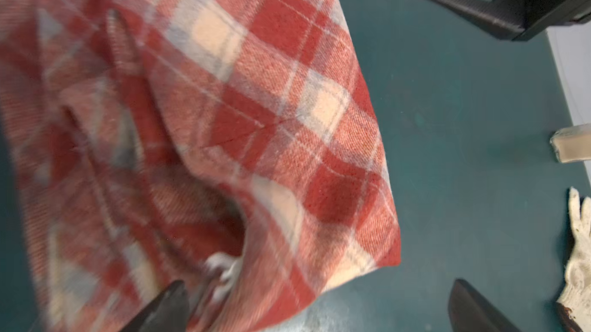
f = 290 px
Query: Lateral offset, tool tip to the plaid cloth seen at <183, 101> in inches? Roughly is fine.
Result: Around 3 inches to the left.
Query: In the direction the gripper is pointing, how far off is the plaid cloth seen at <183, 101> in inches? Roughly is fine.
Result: I'd say 4 inches.
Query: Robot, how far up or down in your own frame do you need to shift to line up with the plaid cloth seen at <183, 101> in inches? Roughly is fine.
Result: Estimate: 1 inch up.
